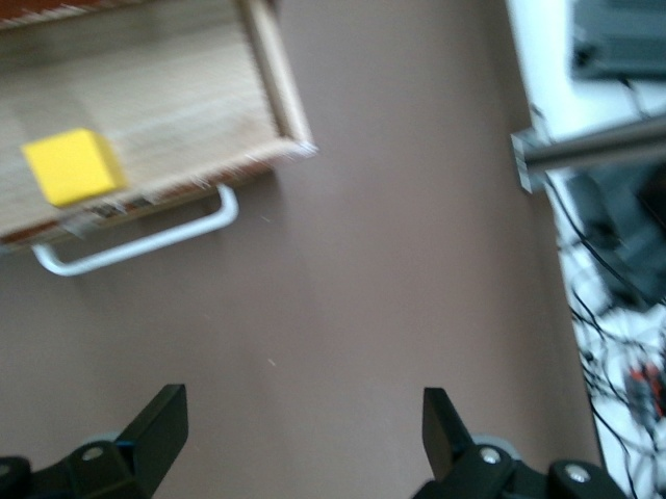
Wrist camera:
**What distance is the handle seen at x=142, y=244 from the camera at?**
388mm.

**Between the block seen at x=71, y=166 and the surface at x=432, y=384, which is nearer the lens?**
The block seen at x=71, y=166.

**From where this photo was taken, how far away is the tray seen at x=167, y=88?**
368mm.

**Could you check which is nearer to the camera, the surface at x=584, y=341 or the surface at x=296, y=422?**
The surface at x=296, y=422.

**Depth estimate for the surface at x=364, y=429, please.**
570mm.

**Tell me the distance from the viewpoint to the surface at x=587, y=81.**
599mm.

